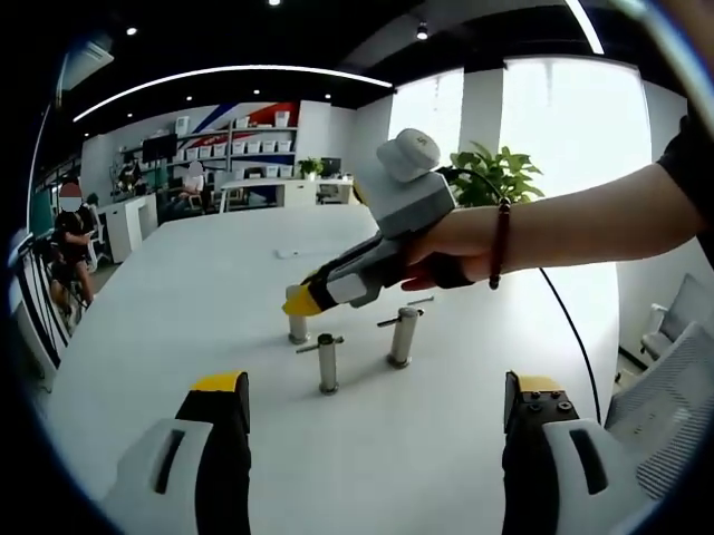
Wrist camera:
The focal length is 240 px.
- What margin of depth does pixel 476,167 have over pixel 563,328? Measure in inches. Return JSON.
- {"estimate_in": 17.8}
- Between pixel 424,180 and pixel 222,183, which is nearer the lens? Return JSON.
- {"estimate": "pixel 424,180"}
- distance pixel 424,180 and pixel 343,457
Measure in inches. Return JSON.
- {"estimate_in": 8.6}
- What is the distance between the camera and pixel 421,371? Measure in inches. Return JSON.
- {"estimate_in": 8.9}
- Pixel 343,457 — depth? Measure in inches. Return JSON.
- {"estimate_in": 5.3}
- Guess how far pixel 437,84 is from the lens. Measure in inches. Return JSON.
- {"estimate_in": 111.1}
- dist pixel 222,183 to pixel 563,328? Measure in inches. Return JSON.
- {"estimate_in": 201.9}
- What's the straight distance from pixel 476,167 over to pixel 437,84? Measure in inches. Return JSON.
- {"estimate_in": 135.1}
